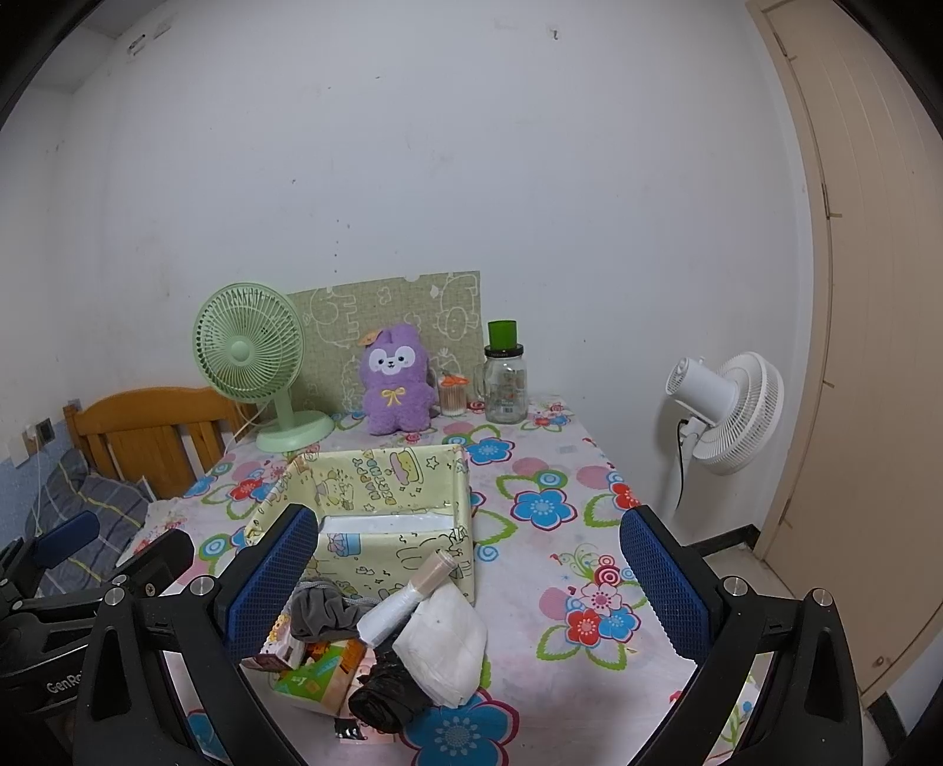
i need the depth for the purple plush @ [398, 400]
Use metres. 0.647 m
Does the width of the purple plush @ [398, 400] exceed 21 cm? no
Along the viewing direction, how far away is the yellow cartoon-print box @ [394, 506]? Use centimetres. 40.6 cm
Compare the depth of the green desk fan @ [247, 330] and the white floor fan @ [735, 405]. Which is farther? the white floor fan
